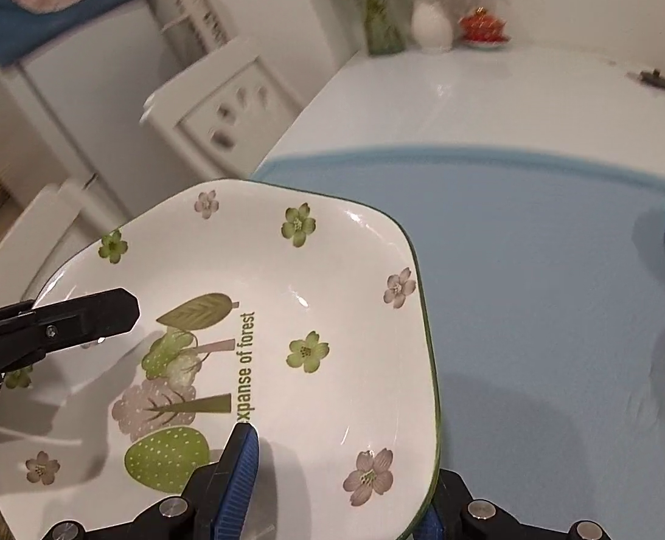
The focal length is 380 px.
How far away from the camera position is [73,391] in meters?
0.144

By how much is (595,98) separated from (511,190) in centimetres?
34.3

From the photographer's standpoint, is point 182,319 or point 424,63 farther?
point 424,63

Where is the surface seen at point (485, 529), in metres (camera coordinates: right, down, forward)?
(0.033, 0.053, 0.059)

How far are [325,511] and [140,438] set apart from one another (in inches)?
3.46

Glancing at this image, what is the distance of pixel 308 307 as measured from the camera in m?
0.154

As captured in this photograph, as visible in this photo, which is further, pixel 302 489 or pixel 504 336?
pixel 504 336

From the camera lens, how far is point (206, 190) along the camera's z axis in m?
0.183

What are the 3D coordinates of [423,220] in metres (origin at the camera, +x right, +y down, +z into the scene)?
(0.076, -0.043, 0.309)

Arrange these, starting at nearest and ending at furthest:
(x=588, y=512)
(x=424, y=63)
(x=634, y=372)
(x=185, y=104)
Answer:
1. (x=588, y=512)
2. (x=634, y=372)
3. (x=185, y=104)
4. (x=424, y=63)

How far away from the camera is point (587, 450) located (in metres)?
0.155

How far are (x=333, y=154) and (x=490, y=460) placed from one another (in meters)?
0.354

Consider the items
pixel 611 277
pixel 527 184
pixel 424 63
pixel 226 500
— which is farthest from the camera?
pixel 424 63

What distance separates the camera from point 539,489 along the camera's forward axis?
150 mm

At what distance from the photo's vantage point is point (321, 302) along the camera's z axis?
0.152 m

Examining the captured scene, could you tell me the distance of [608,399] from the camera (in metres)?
0.170

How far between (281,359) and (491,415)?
13.0 cm

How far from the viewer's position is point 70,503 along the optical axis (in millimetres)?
108

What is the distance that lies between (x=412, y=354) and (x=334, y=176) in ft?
0.998

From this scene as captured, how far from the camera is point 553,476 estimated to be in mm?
152

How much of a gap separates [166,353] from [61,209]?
0.343 metres

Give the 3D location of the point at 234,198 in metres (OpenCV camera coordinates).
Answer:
(-0.047, -0.036, 0.177)

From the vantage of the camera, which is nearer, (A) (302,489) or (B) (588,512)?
(A) (302,489)
